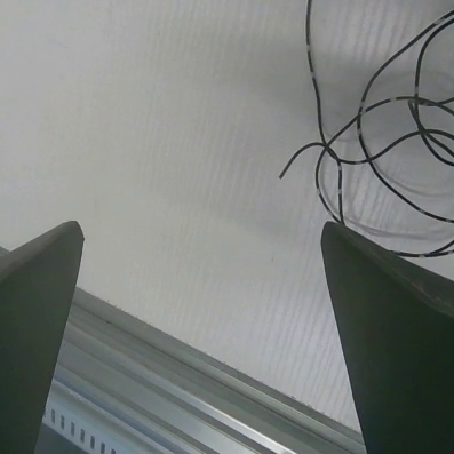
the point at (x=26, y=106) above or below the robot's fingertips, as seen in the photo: Above.
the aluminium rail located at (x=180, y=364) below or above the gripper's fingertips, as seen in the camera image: Below.
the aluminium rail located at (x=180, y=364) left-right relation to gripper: Left.
